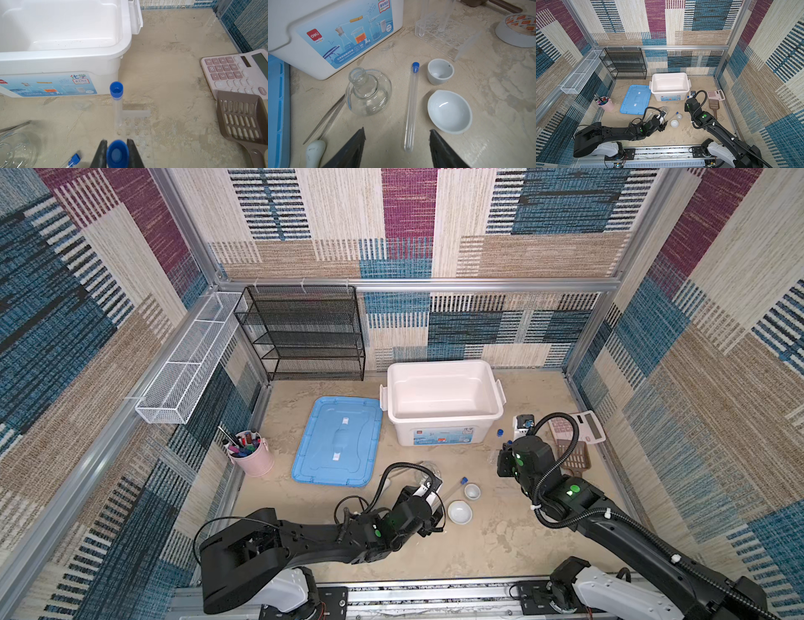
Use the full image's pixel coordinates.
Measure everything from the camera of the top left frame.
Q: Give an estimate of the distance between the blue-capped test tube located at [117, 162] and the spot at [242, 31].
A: Approximately 0.577 metres.
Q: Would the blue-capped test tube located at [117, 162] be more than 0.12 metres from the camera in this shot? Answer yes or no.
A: No.
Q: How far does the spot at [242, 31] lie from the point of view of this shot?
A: Approximately 0.466 metres.
